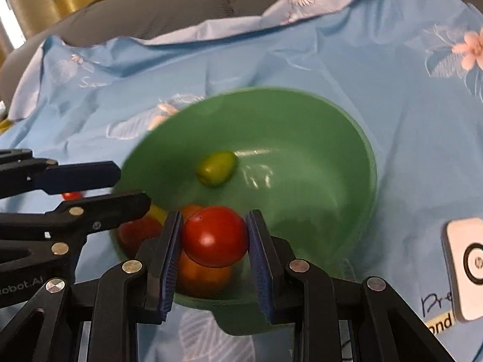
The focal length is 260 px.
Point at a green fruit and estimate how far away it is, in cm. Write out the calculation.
Position in the image: (215, 168)
Endpoints: (199, 180), (237, 156)
Size in pixels = sqrt((237 - 199)^2 + (180 - 156)^2) = 45 px
Physical size: about 4.7 cm
Distance from the camera = focal length * physical size / size in pixels = 260 * 4.7 / 45 = 27.2 cm
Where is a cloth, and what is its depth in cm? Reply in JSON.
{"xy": [405, 93], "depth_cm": 31.4}
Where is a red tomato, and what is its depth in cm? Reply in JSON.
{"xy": [213, 236], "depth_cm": 10.1}
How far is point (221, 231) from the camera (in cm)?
10.2
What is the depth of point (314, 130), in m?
0.23
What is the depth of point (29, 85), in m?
0.59
